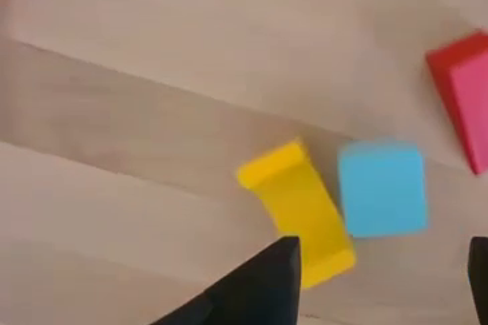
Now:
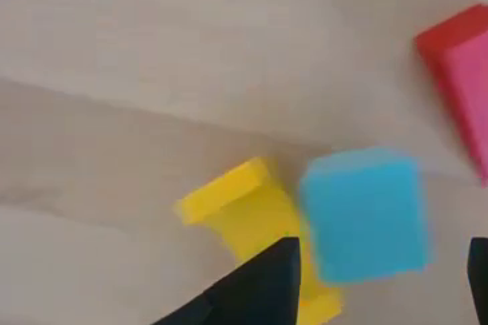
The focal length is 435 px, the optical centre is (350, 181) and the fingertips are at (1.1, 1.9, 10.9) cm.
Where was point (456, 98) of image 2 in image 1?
[456, 106]
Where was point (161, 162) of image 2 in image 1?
[217, 138]
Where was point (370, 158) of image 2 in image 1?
[388, 148]
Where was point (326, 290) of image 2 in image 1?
[344, 246]
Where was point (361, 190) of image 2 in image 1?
[381, 169]
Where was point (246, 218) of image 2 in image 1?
[288, 187]
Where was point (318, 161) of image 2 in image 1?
[347, 146]
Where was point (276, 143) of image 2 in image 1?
[308, 129]
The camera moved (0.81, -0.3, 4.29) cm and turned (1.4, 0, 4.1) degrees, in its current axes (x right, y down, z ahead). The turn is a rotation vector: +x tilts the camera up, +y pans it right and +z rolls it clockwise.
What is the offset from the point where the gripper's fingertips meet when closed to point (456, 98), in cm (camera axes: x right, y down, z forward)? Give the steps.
In image 1: (456, 106)
Lens distortion: small
Without the rotation = (456, 106) rotated by (-1.4, 0, -4.1) degrees = (450, 110)
Shift in y = 110 - 98 = 12 px
Pixels from centre = 110 - 181 = -71 px
Depth = (focal length · move down - pixels from centre · move ahead) / shift = (435 · (-0.3) - (-71) · 4.29) / 12 = (-130.5 - (-304.59)) / 12 = 174.09 / 12 = 14.5 cm
Right of the camera = (x - centre x) · depth / focal length = (456 - 350) · 14.5 / 435 = 3.5 cm
Down from the camera = (y - centre y) · depth / focal length = (98 - 181) · 14.5 / 435 = -2.8 cm
Offset = (right, down, depth) - fingertips = (3.5, -2.8, 14.5) - (1.1, 1.9, 10.9) = (2.4, -4.7, 3.6) cm
Would closing now pinch that exact spot? no
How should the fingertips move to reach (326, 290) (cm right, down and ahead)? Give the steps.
In image 1: (344, 246)
Lens distortion: small
Without the rotation = (344, 246) rotated by (-1.4, 0, -4.1) degrees = (349, 257)
Shift in y = 257 - 290 = -33 px
Pixels from centre = 257 - 181 = 76 px
Depth = (focal length · move down - pixels from centre · move ahead) / shift = (435 · (-0.3) - 76 · 4.29) / (-33) = (-130.5 - 326.04) / (-33) = -456.54 / (-33) = 13.8 cm
Right of the camera = (x - centre x) · depth / focal length = (326 - 350) · 13.8 / 435 = -0.8 cm
Down from the camera = (y - centre y) · depth / focal length = (290 - 181) · 13.8 / 435 = 3.5 cm
Offset = (right, down, depth) - fingertips = (-0.8, 3.5, 13.8) - (1.1, 1.9, 10.9) = (-1.9, 1.6, 2.9) cm
Would closing now pinch that exact spot? no
